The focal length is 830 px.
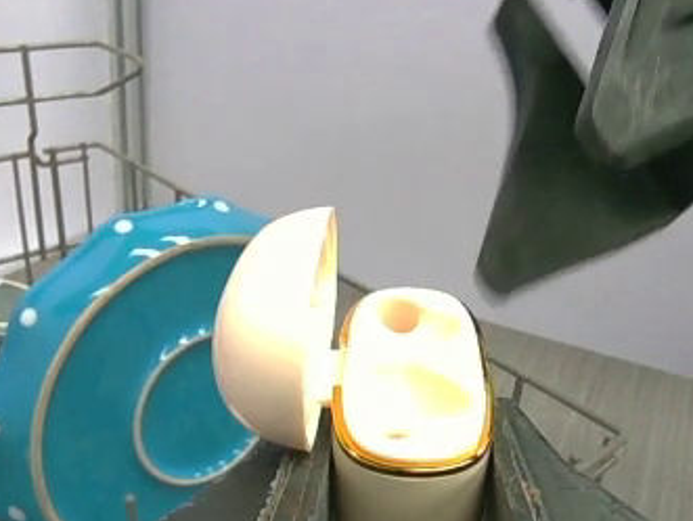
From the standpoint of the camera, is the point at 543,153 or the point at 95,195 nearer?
the point at 543,153

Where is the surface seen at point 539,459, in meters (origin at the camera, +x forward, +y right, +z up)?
(0.105, 0.025, -0.026)

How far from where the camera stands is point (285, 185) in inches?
36.21

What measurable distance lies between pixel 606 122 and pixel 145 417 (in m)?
0.273

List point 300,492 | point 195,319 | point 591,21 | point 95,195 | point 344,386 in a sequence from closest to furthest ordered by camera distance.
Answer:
1. point 300,492
2. point 344,386
3. point 195,319
4. point 591,21
5. point 95,195

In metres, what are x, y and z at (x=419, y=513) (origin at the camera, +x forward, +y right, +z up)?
(0.108, 0.010, -0.034)

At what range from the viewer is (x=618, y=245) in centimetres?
26.1

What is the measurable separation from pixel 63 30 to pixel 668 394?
68.6 centimetres

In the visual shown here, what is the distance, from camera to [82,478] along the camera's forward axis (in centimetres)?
36.4

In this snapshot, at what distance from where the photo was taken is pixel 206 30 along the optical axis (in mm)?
903

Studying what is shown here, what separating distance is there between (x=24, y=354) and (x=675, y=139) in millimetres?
273

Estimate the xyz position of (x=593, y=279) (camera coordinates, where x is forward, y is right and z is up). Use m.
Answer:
(0.796, 0.245, -0.018)

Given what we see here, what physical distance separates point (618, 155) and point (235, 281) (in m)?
0.093

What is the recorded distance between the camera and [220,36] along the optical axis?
0.897 metres

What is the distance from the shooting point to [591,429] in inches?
25.36

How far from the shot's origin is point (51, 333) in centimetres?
34.3

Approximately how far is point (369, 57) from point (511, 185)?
594 mm

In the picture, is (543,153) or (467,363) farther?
(543,153)

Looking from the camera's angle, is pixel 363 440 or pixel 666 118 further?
pixel 666 118

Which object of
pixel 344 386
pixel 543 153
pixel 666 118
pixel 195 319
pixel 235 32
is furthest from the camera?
pixel 235 32

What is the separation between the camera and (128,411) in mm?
371

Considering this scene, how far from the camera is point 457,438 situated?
108mm

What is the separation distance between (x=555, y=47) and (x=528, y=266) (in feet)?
0.287
